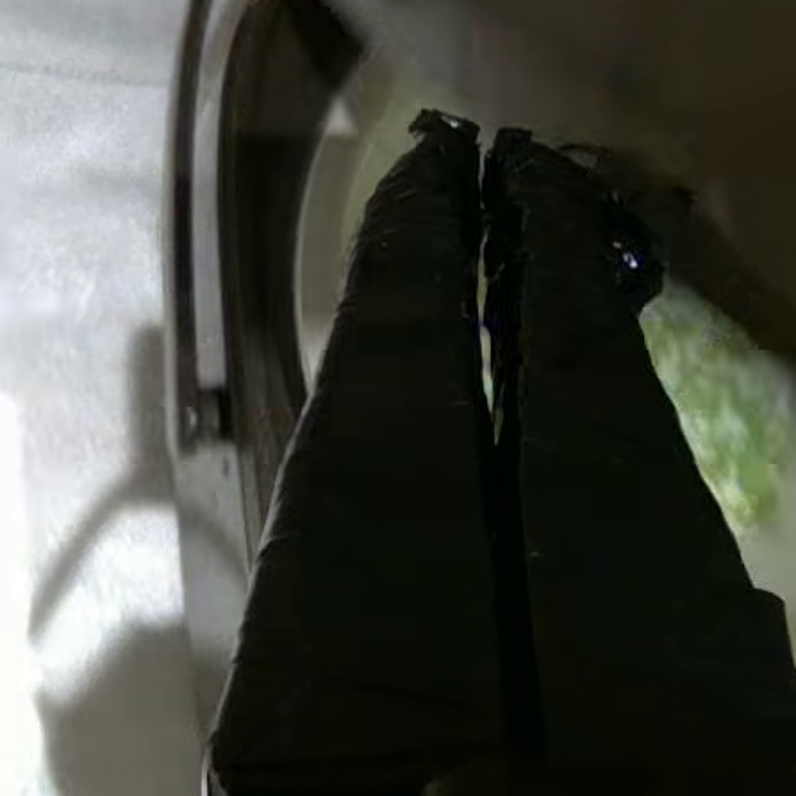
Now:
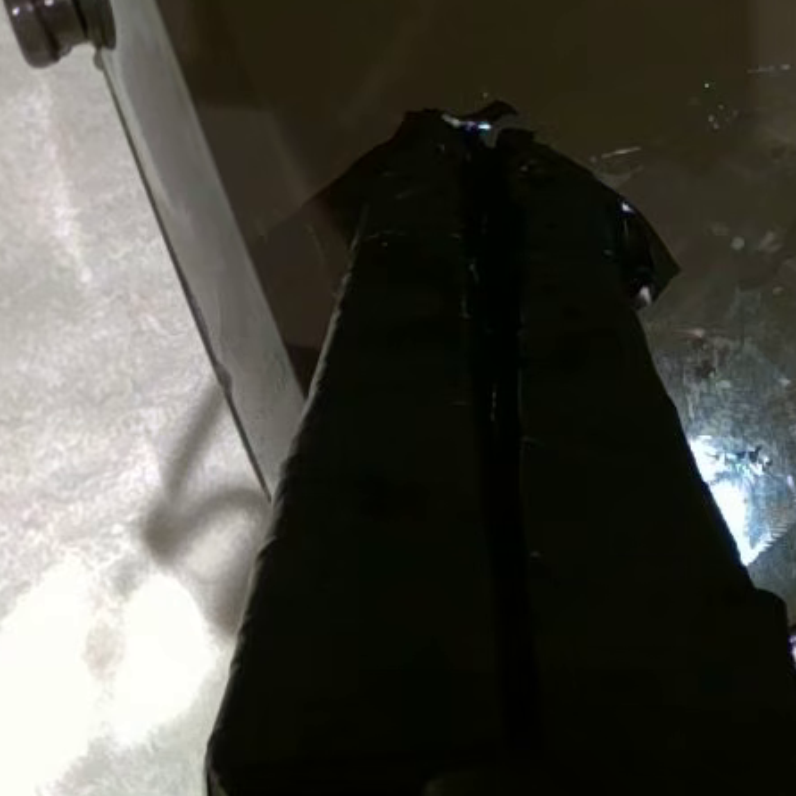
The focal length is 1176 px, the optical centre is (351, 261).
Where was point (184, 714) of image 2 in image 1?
out of view
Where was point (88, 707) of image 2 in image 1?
out of view
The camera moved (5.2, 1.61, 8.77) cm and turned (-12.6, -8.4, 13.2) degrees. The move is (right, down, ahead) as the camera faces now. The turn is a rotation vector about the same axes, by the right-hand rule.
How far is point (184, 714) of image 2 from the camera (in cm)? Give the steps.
In image 1: out of view, so can't triangulate
Depth ≈ 32.9 cm
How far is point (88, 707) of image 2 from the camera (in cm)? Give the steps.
In image 1: out of view, so can't triangulate
Depth ≈ 32.7 cm
